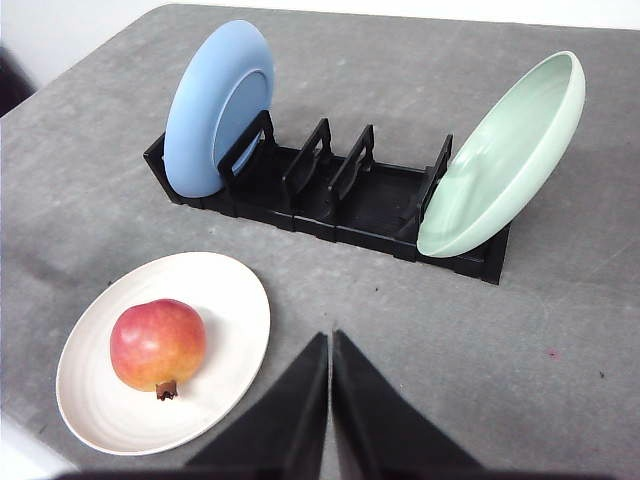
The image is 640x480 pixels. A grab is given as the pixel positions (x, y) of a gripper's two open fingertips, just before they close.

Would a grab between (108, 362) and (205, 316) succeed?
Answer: Yes

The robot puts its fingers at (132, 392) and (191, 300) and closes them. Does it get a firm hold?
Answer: Yes

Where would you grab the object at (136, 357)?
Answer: [[125, 390], [187, 300]]

